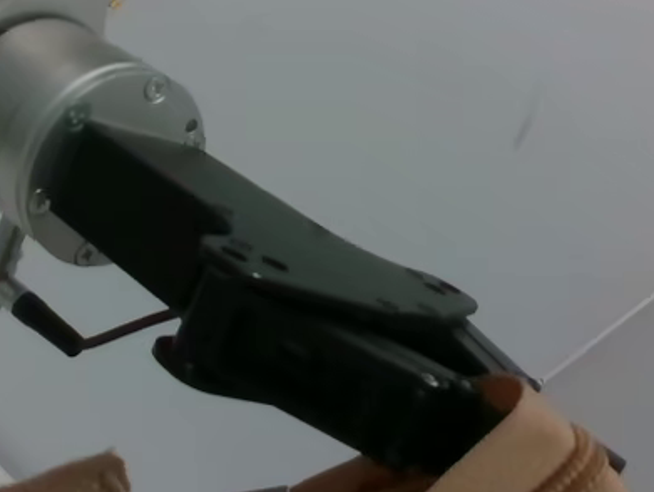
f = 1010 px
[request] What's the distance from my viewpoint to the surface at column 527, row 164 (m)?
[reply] Around 0.705 m.
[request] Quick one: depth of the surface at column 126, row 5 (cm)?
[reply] Roughly 64.1 cm from the viewpoint.
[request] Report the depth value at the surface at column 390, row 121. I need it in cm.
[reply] About 68.7 cm.
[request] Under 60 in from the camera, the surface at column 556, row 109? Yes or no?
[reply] yes
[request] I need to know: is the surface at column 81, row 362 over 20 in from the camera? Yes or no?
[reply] yes
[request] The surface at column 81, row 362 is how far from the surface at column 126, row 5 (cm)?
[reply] Somewhere around 24.5 cm.
